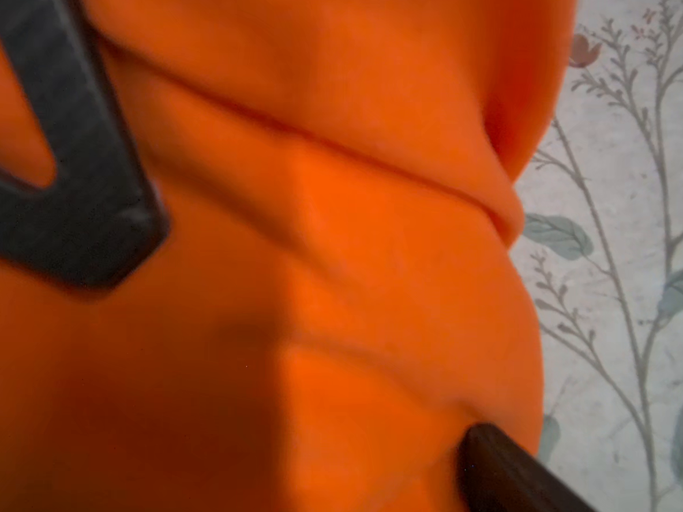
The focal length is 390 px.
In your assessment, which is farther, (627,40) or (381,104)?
(627,40)

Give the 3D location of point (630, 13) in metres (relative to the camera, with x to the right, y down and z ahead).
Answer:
(0.092, -0.075, 0.140)

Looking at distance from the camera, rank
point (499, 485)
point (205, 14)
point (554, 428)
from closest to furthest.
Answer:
point (205, 14) → point (499, 485) → point (554, 428)

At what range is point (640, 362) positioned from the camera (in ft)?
0.418

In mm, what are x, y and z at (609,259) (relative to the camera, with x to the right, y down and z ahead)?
(77, 0, 132)

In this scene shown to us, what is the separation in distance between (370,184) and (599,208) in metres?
0.102

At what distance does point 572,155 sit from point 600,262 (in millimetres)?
32

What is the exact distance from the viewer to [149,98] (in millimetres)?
48

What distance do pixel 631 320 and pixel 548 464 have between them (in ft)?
0.148

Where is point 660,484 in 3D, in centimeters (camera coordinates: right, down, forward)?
(8.2, 5.5, 12.3)

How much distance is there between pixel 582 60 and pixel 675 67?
25 mm

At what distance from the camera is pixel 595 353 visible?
0.421 feet

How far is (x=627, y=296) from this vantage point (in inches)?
5.12

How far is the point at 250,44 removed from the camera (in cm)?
4.9

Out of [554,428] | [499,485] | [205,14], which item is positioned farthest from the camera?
[554,428]

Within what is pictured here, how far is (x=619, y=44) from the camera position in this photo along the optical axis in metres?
0.139

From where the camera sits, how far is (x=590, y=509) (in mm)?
77

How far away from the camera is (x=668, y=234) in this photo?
0.431ft

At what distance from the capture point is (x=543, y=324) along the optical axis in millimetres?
130

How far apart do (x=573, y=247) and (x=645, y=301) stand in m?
0.022

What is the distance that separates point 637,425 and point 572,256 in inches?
1.76

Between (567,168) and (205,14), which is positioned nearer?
(205,14)
